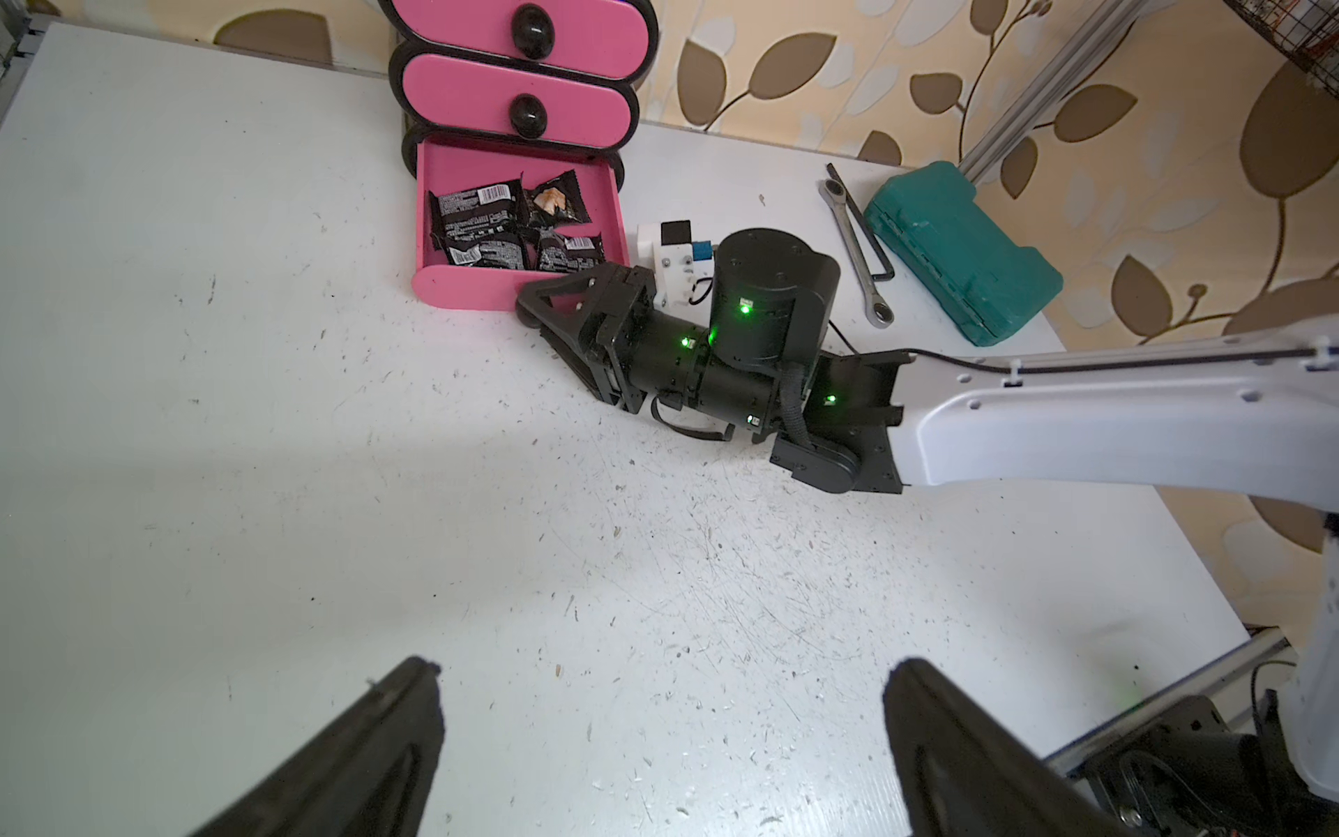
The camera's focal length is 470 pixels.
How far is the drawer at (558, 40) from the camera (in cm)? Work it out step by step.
Real span ~ 17.0 cm
Edges: (424, 40), (657, 40)
Span in the image = 657 - 424 = 233 px
Depth = focal length * real span / span in the image = 470 * 17.0 / 233 = 34.3 cm
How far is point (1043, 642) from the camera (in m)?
0.43
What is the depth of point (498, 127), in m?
0.39
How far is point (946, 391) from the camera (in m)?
0.25
